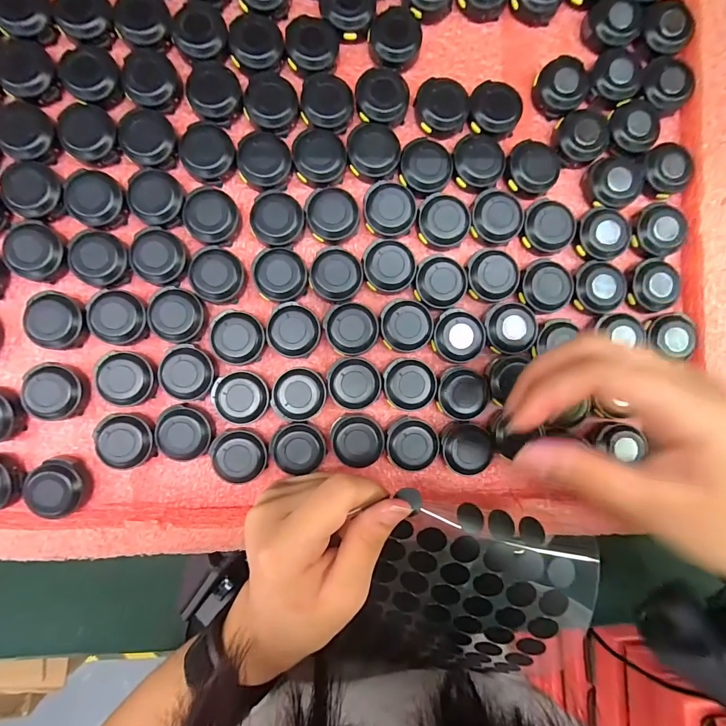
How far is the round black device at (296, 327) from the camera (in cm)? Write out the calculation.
Edge pixels: (293, 303), (293, 358)
Actual size ≈ 3.1 cm
Size in the image = 358 - 303 = 55 px
Focal length ≈ 380 px
Depth = focal length × actual size / size in the image = 380 × 3.1 / 55 = 21.4 cm
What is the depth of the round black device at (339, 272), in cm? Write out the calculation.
Edge pixels: (336, 248), (336, 303)
Actual size ≈ 3.1 cm
Size in the image = 303 - 248 = 55 px
Depth = focal length × actual size / size in the image = 380 × 3.1 / 55 = 21.4 cm
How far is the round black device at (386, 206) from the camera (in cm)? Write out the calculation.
Edge pixels: (390, 182), (390, 238)
Actual size ≈ 3.1 cm
Size in the image = 238 - 182 = 56 px
Depth = focal length × actual size / size in the image = 380 × 3.1 / 56 = 21.0 cm
